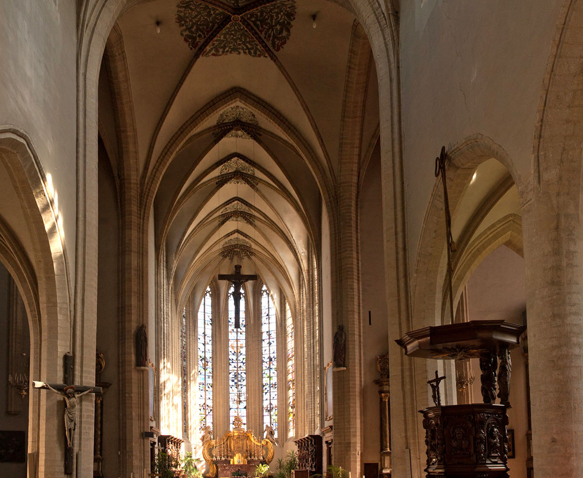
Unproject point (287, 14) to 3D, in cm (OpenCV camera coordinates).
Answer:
(-10, -547, 2122)

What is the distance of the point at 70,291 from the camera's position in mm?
15145

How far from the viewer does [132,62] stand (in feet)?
71.6

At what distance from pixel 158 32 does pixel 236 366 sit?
84.1 feet

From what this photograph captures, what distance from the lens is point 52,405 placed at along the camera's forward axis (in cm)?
1466

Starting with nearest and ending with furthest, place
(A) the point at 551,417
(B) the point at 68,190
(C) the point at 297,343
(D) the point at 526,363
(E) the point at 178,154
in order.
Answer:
(A) the point at 551,417, (B) the point at 68,190, (D) the point at 526,363, (E) the point at 178,154, (C) the point at 297,343

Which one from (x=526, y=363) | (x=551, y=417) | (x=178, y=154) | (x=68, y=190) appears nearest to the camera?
(x=551, y=417)

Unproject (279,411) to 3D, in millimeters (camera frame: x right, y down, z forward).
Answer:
(-615, 8400, 42420)

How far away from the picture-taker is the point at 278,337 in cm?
4307

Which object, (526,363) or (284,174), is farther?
(284,174)

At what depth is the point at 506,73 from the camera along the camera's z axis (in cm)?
1052

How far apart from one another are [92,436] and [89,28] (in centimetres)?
762

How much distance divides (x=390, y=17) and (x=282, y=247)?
71.4 feet

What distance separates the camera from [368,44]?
823 inches

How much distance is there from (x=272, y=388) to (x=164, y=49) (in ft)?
81.4

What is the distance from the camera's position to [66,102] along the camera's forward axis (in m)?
15.4

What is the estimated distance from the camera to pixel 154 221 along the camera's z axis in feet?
92.2

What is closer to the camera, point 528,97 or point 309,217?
point 528,97

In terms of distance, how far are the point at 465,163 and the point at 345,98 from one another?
33.2 feet

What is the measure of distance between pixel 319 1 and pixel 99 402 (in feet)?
38.2

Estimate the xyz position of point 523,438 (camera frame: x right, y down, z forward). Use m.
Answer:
(5.92, 5.11, 22.70)

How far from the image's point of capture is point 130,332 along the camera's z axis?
2347cm
